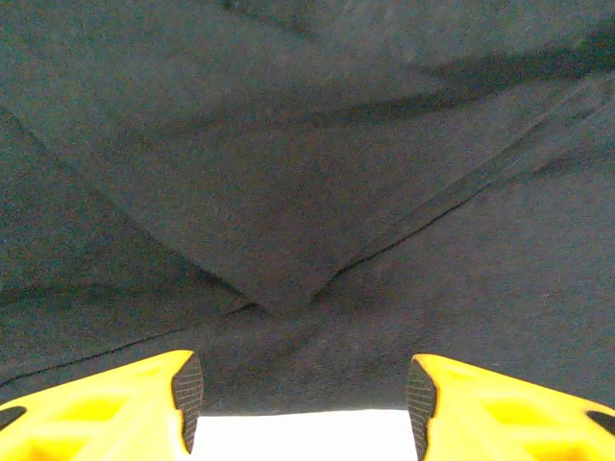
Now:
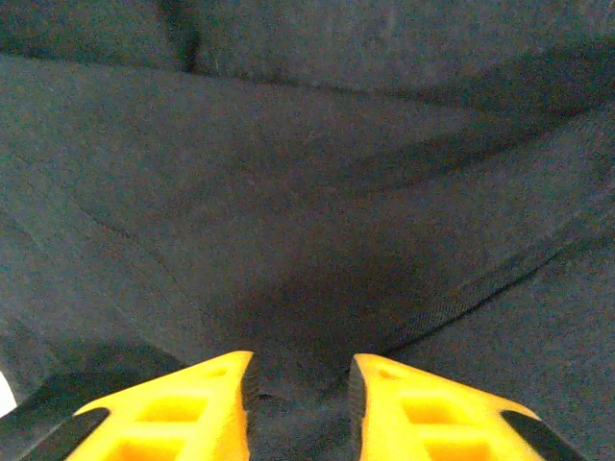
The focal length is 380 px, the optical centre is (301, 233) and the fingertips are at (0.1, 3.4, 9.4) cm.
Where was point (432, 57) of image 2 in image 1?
[413, 45]
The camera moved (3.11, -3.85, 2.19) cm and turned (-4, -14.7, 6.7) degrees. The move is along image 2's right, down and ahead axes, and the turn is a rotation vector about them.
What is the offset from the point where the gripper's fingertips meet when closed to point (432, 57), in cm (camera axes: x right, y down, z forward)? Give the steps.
In image 1: (413, 45)
Lens distortion: small
Without the rotation = (413, 45) rotated by (4, 14.7, -6.7) degrees = (508, -34)
Parallax in y = -34 - 57 = -91 px
Pixels from centre = -34 - 233 = -267 px
Depth = (focal length * move down - pixels from centre * move ahead) / parallax = (380 * (-3.85) - (-267) * 2.19) / (-91) = (-1463 - (-584.73)) / (-91) = -878.27 / (-91) = 9.7 cm
Right of the camera = (x - centre x) * depth / focal length = (432 - 301) * 9.7 / 380 = 3.3 cm
Down from the camera = (y - centre y) * depth / focal length = (57 - 233) * 9.7 / 380 = -4.5 cm
From the fingertips = (right, down, depth) - fingertips = (3.3, -4.5, 9.7) - (0.1, 3.4, 9.4) = (3.2, -7.9, 0.3) cm
Between the fingers? no
